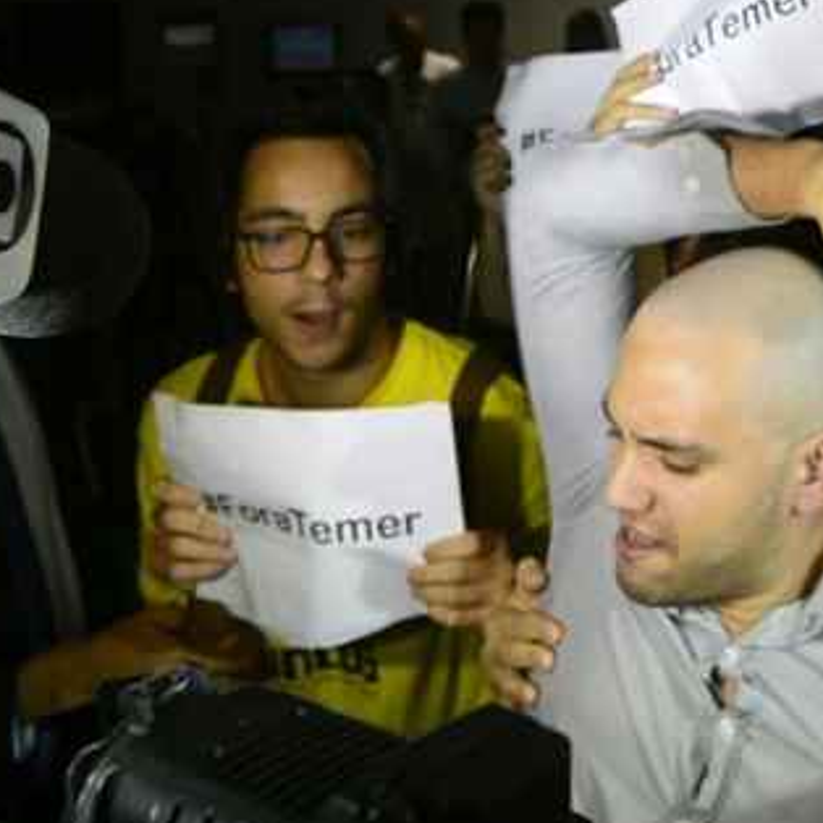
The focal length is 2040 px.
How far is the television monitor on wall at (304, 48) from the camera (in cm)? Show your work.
Edge pixels: (269, 48), (339, 48)
Physical size ≈ 31.4 cm
Size in pixels = 339 - 269 = 70 px
Depth = focal length * physical size / size in pixels = 2040 * 31.4 / 70 = 915.1 cm
